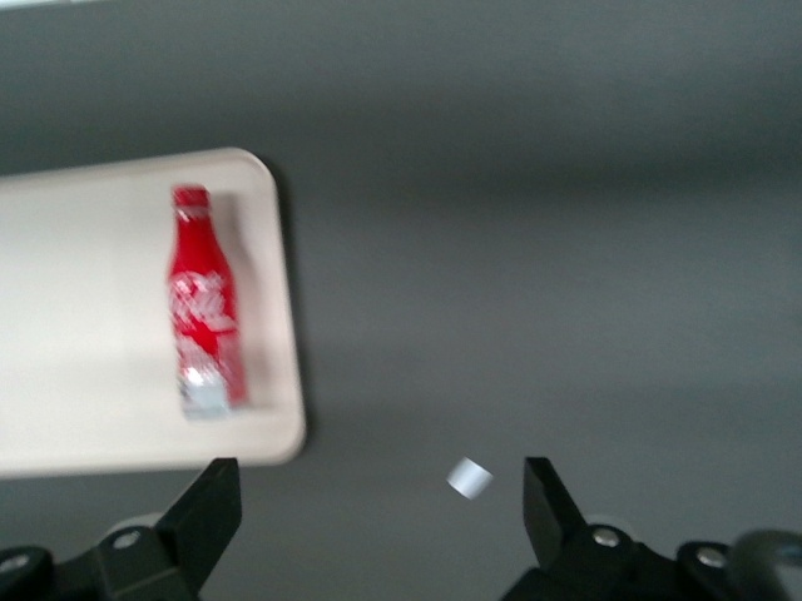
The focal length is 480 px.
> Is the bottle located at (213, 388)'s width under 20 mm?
Nope
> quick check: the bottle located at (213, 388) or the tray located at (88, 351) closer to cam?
The bottle
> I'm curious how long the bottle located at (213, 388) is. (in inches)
7 in
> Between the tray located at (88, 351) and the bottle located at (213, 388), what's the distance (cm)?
15 cm
